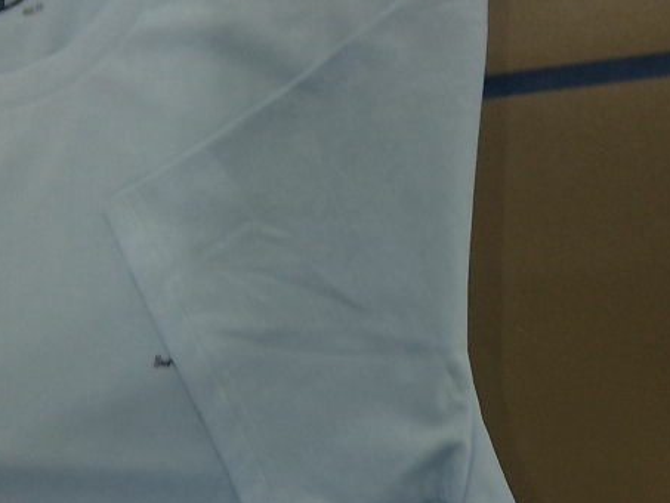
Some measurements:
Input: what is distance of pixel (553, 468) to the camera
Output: Around 0.273 m.
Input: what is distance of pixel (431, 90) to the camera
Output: Around 0.296 m.
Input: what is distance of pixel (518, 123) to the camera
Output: Around 0.286 m.
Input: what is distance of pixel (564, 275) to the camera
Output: Around 0.277 m.
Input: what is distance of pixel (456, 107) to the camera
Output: Around 0.293 m.
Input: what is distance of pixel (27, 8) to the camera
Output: Around 0.353 m.
